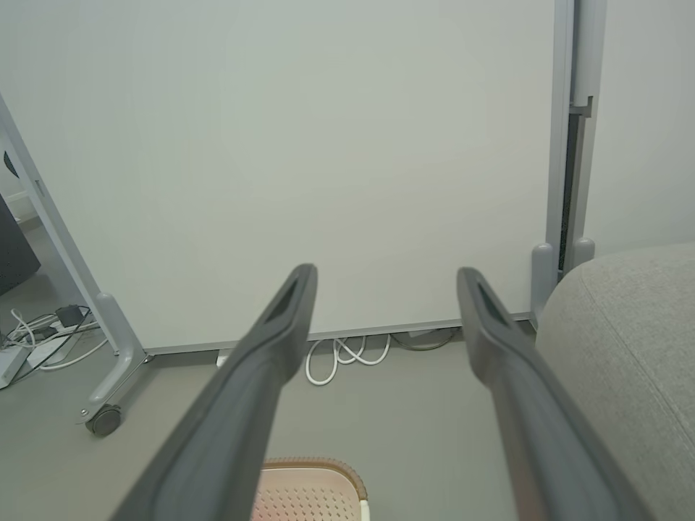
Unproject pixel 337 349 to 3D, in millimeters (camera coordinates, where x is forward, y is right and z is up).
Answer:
(872, -23, -215)

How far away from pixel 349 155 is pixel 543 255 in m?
0.420

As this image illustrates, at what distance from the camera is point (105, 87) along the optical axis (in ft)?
2.083

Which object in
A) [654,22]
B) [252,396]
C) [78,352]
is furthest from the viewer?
[78,352]

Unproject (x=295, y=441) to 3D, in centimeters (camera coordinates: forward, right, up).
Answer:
(67.2, -9.5, -33.6)

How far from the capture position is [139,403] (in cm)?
85.9

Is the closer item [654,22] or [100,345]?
[654,22]

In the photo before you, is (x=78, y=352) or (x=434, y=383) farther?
(x=78, y=352)

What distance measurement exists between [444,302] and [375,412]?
0.263 meters

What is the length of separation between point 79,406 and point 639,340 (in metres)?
1.120

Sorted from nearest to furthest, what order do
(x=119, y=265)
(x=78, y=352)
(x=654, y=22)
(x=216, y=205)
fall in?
(x=654, y=22) < (x=216, y=205) < (x=119, y=265) < (x=78, y=352)

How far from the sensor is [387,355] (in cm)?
82.2

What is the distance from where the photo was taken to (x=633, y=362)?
0.875 feet

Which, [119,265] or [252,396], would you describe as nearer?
[252,396]

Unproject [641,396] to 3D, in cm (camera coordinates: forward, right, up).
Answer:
(24.4, 22.6, -10.6)

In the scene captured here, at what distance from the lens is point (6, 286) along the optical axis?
1.677m

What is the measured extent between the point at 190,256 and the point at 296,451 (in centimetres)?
43.8

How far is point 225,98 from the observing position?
2.015ft

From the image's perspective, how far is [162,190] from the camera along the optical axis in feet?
2.330

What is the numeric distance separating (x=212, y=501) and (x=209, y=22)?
679 mm

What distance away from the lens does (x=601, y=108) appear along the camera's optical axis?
532 mm

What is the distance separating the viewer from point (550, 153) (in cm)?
57.5

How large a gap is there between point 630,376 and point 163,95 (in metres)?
0.751
